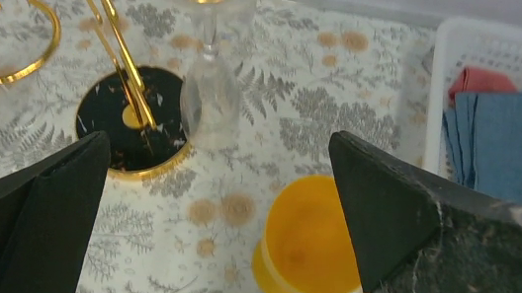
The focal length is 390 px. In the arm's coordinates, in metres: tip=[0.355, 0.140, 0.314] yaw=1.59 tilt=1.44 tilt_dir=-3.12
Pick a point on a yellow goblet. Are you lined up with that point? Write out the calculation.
Yellow goblet: at (303, 261)
Going straight down, the gripper lands at: (224, 264)
Offset right in the picture ~ 0.059 m
Offset up in the picture ~ -0.018 m
Picture right, in the arm's axes = (cos(yaw), sin(yaw)) = (cos(1.59), sin(1.59)) = (-0.019, 1.000)
Picture up, in the arm's axes = (-sin(yaw), cos(yaw)) = (-1.000, -0.019)
Move = offset right * picture right + offset up * picture up = 0.059 * (-0.019, 1.000) + (-0.018) * (-1.000, -0.019) = (0.017, 0.059) m
Goal = tip + move = (0.355, 0.140) + (0.017, 0.059) = (0.372, 0.199) m
Length of the move = sqrt(0.017**2 + 0.059**2) = 0.061 m
Lined up (within 0.02 m)? 0.061 >= 0.02, so no
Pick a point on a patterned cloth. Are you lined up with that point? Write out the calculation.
Patterned cloth: at (320, 72)
Going straight down, the gripper lands at: (224, 264)
Offset right in the picture ~ 0.136 m
Offset up in the picture ~ 0.250 m
Picture right, in the arm's axes = (cos(yaw), sin(yaw)) = (cos(1.59), sin(1.59)) = (-0.019, 1.000)
Picture up, in the arm's axes = (-sin(yaw), cos(yaw)) = (-1.000, -0.019)
Move = offset right * picture right + offset up * picture up = 0.136 * (-0.019, 1.000) + 0.250 * (-1.000, -0.019) = (-0.253, 0.131) m
Goal = tip + move = (0.355, 0.140) + (-0.253, 0.131) = (0.102, 0.271) m
Length of the move = sqrt((-0.253)**2 + 0.131**2) = 0.285 m
Lined up (within 0.02 m)? 0.285 >= 0.02, so no
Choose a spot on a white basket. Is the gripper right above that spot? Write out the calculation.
White basket: at (468, 42)
Going straight down, the gripper lands at: (224, 264)
Offset right in the picture ~ 0.299 m
Offset up in the picture ~ 0.237 m
Picture right, in the arm's axes = (cos(yaw), sin(yaw)) = (cos(1.59), sin(1.59)) = (-0.019, 1.000)
Picture up, in the arm's axes = (-sin(yaw), cos(yaw)) = (-1.000, -0.019)
Move = offset right * picture right + offset up * picture up = 0.299 * (-0.019, 1.000) + 0.237 * (-1.000, -0.019) = (-0.243, 0.294) m
Goal = tip + move = (0.355, 0.140) + (-0.243, 0.294) = (0.112, 0.434) m
Length of the move = sqrt((-0.243)**2 + 0.294**2) = 0.381 m
Lined up (within 0.02 m)? 0.381 >= 0.02, so no
